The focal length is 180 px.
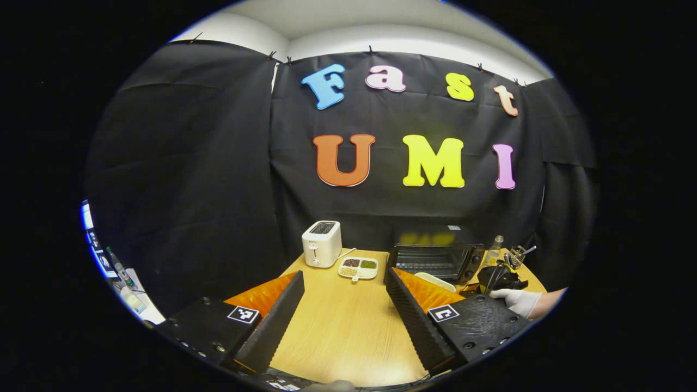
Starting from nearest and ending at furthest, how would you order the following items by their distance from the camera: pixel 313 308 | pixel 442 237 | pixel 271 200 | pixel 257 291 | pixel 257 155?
pixel 257 291 → pixel 313 308 → pixel 442 237 → pixel 257 155 → pixel 271 200

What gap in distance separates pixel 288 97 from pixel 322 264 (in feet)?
3.131

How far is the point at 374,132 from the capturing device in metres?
0.799

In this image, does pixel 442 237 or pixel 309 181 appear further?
pixel 309 181

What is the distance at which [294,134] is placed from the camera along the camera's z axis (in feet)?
2.615

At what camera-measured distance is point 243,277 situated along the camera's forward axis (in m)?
0.669

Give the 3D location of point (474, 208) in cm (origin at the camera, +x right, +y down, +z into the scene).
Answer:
(65.8, 4.9, 72.6)

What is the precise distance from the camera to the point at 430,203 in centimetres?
77.6

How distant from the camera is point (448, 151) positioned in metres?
0.741

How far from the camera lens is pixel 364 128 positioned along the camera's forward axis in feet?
2.626

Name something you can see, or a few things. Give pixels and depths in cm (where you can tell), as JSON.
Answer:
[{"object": "white toaster", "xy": [322, 251], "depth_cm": 61.2}, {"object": "dish", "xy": [435, 281]}, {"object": "oven", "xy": [435, 258], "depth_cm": 58.6}, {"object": "divided snack tray", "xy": [360, 266], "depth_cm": 61.7}]

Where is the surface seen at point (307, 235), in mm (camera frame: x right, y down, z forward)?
(-149, 151, 625)

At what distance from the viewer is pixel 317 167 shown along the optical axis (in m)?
0.838

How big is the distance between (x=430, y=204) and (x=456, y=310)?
2.615 feet

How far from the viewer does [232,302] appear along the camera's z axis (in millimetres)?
74

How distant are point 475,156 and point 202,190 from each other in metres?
1.273

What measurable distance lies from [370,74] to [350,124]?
384mm
